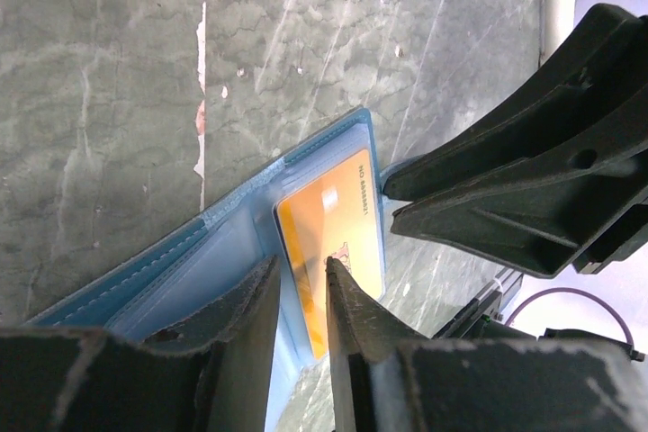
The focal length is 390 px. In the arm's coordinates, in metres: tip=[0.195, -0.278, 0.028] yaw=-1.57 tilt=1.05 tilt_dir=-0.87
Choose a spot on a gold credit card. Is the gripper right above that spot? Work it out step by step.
Gold credit card: at (328, 213)
Going straight down, the gripper lands at: (294, 261)
Gap right in the picture ~ 0.018 m
Gap up in the picture ~ 0.016 m
Picture right, in the arm's axes = (cos(yaw), sin(yaw)) = (cos(-1.57), sin(-1.57)) = (0.001, -1.000)
Picture up, in the arm's axes = (-sin(yaw), cos(yaw)) = (1.000, 0.001)
Move = gap right * picture right + gap up * picture up = 0.018 * (0.001, -1.000) + 0.016 * (1.000, 0.001) = (0.016, -0.018) m
Target = tip + move = (0.195, -0.278) + (0.016, -0.018) = (0.211, -0.296) m
Distance to move = sqrt(0.016**2 + (-0.018)**2) = 0.024 m
Lined up (within 0.02 m)? 0.024 >= 0.02, so no
